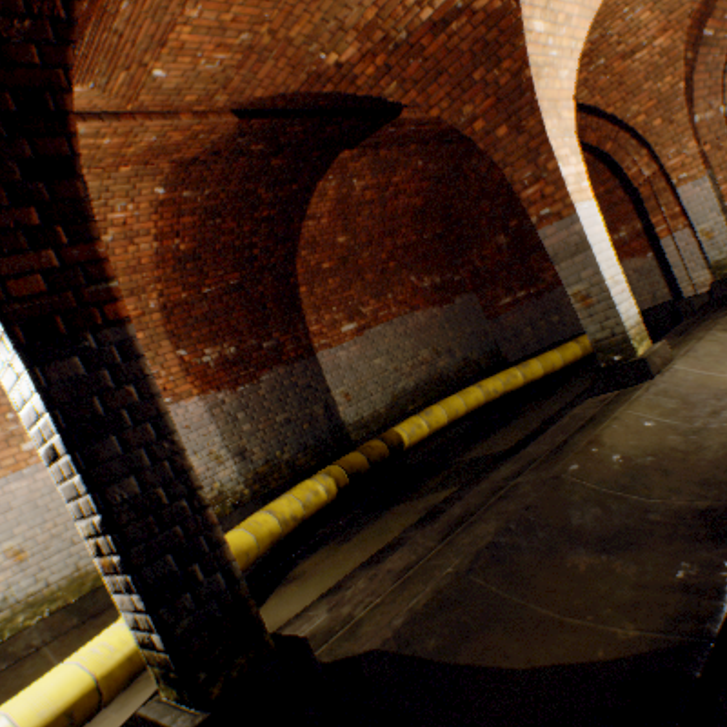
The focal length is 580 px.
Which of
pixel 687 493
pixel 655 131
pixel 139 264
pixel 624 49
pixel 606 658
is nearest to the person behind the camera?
pixel 606 658

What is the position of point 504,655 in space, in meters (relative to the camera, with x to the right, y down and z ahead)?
(0.66, 1.36, 2.63)

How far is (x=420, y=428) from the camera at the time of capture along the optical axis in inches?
355

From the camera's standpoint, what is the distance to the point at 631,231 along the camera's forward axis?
10586mm

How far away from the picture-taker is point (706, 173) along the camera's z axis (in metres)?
8.65

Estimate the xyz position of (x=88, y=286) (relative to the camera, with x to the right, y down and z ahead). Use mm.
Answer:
(-1190, -331, 2621)

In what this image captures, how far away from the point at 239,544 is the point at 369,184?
6.42 meters

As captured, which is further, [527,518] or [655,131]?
[655,131]

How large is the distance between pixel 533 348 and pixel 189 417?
7.37 metres

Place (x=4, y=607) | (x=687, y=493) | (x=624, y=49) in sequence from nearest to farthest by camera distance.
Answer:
(x=687, y=493) → (x=4, y=607) → (x=624, y=49)

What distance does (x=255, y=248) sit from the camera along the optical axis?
8815mm

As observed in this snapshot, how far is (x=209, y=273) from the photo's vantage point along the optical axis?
838cm

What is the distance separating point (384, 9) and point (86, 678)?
5788 mm

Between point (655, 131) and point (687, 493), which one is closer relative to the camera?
point (687, 493)

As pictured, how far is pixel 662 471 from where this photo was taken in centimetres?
392

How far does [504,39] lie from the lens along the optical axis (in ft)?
17.3

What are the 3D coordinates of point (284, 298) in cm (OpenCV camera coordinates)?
(-123, -101, 936)

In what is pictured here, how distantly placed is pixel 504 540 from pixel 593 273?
3.40 m

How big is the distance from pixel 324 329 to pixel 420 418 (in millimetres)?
2211

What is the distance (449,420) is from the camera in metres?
9.48

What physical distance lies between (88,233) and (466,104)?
4392 mm

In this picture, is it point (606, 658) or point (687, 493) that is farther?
point (687, 493)

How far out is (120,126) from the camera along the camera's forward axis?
223 inches
